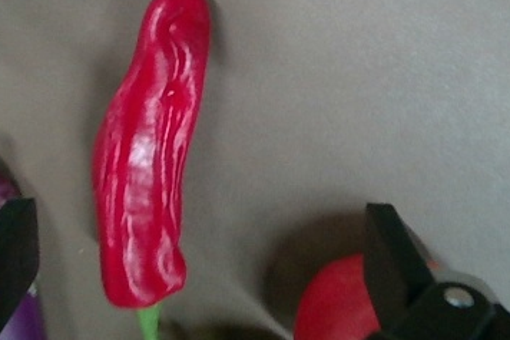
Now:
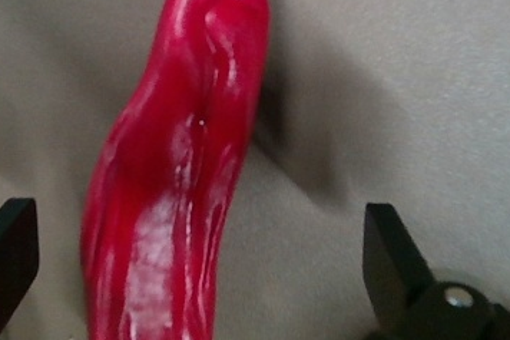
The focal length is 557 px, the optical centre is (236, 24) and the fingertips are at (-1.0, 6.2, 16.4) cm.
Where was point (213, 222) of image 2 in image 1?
[178, 156]
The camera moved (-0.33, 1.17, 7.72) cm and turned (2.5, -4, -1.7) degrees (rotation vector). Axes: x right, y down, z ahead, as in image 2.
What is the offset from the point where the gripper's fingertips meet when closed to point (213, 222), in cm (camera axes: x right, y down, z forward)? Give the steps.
In image 1: (178, 156)
Lens distortion: small
Without the rotation = (178, 156) rotated by (-2.5, 4, 1.7) degrees = (212, 180)
Disparity in y = 180 - 222 = -42 px
Pixels from centre = 180 - 24 = 156 px
Depth = (focal length · move down - pixels from centre · move ahead) / disparity = (557 · 1.17 - 156 · 7.72) / (-42) = (651.69 - 1204.32) / (-42) = -552.63 / (-42) = 13.2 cm
Right of the camera = (x - centre x) · depth / focal length = (213 - 236) · 13.2 / 557 = -0.5 cm
Down from the camera = (y - centre y) · depth / focal length = (222 - 24) · 13.2 / 557 = 4.7 cm
From the fingertips = (right, down, depth) - fingertips = (-0.5, 4.7, 13.2) - (-1.0, 6.2, 16.4) = (0.5, -1.5, -3.2) cm
Between the fingers? no
